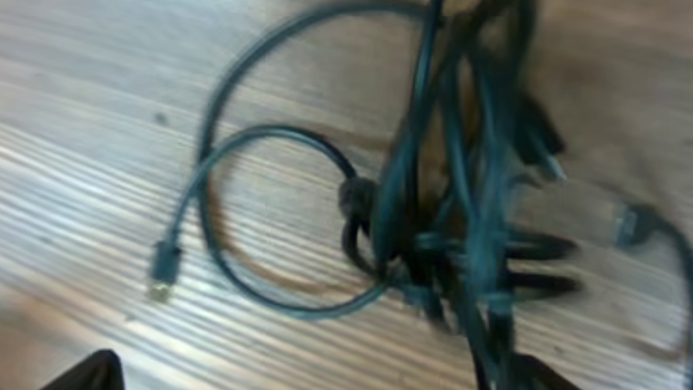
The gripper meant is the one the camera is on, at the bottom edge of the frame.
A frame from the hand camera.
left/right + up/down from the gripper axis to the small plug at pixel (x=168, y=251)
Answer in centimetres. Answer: left 8.5; down 10.9
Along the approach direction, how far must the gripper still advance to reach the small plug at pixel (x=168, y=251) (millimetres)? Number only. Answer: 207
